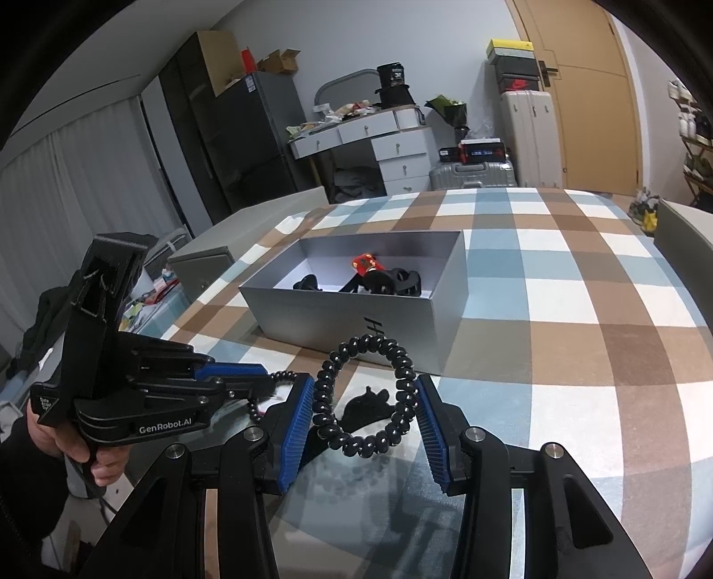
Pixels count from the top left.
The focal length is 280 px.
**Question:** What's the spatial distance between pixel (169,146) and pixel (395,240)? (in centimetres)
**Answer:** 325 centimetres

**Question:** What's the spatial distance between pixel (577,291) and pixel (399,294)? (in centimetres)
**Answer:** 17 centimetres

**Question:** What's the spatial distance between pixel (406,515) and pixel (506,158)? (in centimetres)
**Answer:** 154 centimetres

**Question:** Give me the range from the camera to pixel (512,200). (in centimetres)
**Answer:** 41 centimetres

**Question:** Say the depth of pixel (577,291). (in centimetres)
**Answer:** 20 centimetres

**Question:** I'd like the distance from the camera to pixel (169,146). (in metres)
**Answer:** 2.01 metres

